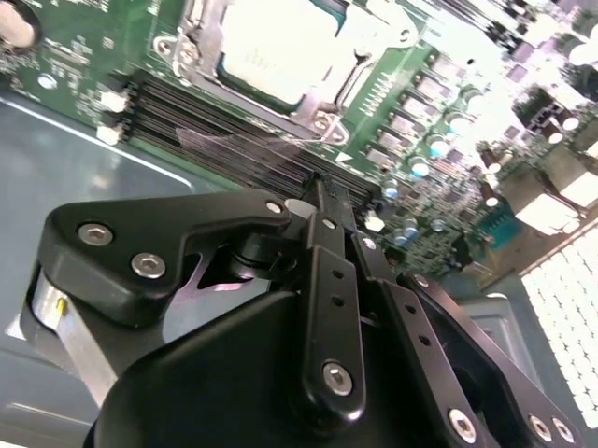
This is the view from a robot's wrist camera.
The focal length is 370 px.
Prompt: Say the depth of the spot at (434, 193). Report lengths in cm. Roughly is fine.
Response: About 21 cm from the camera.

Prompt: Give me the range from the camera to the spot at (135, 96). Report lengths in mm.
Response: 182 mm from the camera.

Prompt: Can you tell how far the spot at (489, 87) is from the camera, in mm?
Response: 171 mm.

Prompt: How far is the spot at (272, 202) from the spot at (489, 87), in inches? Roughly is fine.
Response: That's roughly 5 in.

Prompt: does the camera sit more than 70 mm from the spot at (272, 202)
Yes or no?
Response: Yes

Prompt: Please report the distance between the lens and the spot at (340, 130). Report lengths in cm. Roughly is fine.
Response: I'd say 19 cm.

